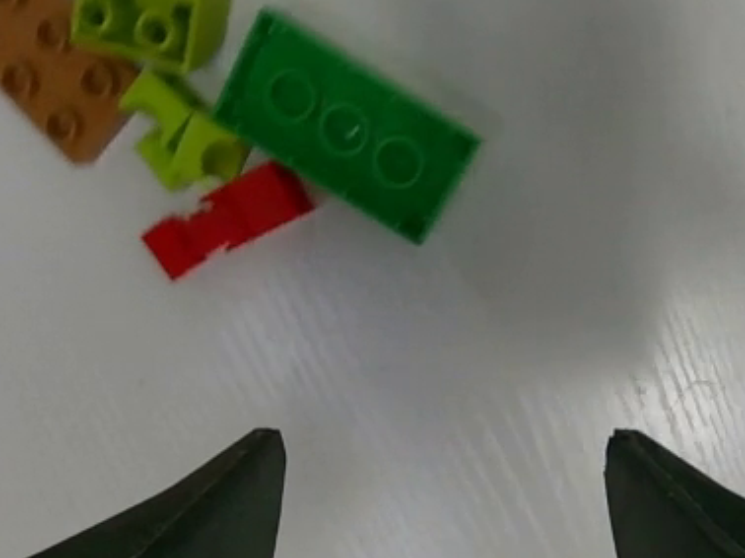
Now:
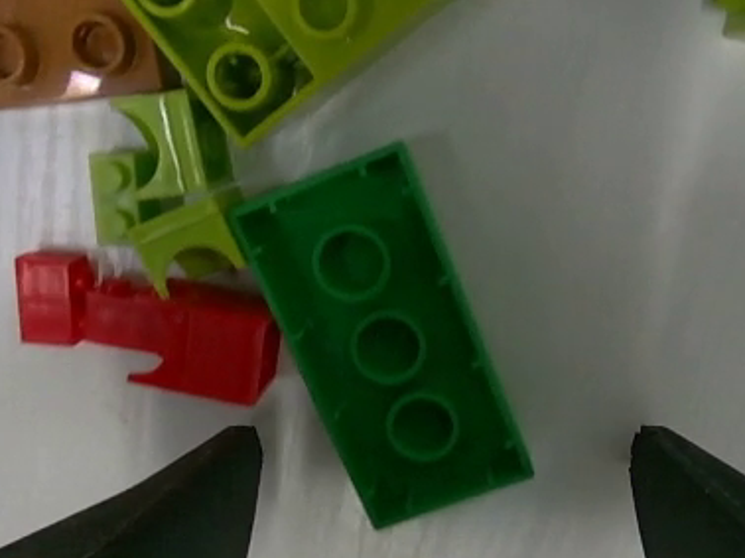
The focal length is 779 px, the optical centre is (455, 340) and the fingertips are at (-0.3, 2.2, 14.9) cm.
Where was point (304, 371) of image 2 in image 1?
[313, 178]
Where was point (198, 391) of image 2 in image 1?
[265, 230]
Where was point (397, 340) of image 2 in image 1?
[344, 118]
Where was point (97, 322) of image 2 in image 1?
[199, 240]
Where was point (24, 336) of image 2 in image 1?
[172, 277]
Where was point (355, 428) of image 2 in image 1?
[360, 191]
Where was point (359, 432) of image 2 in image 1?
[364, 191]
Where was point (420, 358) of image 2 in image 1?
[365, 122]
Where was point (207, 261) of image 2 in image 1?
[222, 157]
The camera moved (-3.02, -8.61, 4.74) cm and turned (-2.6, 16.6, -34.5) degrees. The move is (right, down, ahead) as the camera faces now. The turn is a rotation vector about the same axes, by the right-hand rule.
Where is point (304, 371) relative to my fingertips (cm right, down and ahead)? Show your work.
Match in image 1: (313, 178)
Lens distortion: small
With the camera's turn undone = (313, 178) rotated by (2.6, -16.6, 34.5) degrees = (216, 1)
Parallax in y = 1 - 371 = -370 px
Pixels from centre = 1 - 340 = -339 px
Depth = (focal length * move down - pixels from centre * move ahead) / parallax = (779 * (-8.61) - (-339) * 4.74) / (-370) = (-6707.19 - (-1606.86)) / (-370) = -5100.33 / (-370) = 13.8 cm
Right of the camera = (x - centre x) * depth / focal length = (304 - 455) * 13.8 / 779 = -2.7 cm
Down from the camera = (y - centre y) * depth / focal length = (371 - 340) * 13.8 / 779 = 0.5 cm
From the fingertips = (right, down, depth) - fingertips = (-2.7, 0.5, 13.8) - (-0.3, 2.2, 14.9) = (-2.4, -1.7, -1.1) cm
Between the fingers? no
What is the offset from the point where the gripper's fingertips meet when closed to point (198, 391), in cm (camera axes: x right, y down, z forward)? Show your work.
Match in image 1: (265, 230)
Lens distortion: small
With the camera's turn undone = (265, 230) rotated by (2.6, -16.6, 34.5) degrees = (136, 12)
Parallax in y = 12 - 391 = -379 px
Pixels from centre = 12 - 340 = -328 px
Depth = (focal length * move down - pixels from centre * move ahead) / parallax = (779 * (-8.61) - (-328) * 4.74) / (-379) = (-6707.19 - (-1554.72)) / (-379) = -5152.47 / (-379) = 13.6 cm
Right of the camera = (x - centre x) * depth / focal length = (198 - 455) * 13.6 / 779 = -4.5 cm
Down from the camera = (y - centre y) * depth / focal length = (391 - 340) * 13.6 / 779 = 0.9 cm
From the fingertips = (right, down, depth) - fingertips = (-4.5, 0.9, 13.6) - (-0.3, 2.2, 14.9) = (-4.2, -1.3, -1.3) cm
Between the fingers? maybe
